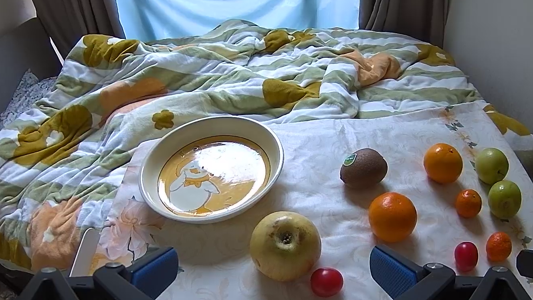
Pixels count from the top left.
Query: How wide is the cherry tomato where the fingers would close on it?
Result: about 34 millimetres
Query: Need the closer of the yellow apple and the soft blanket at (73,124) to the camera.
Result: the yellow apple
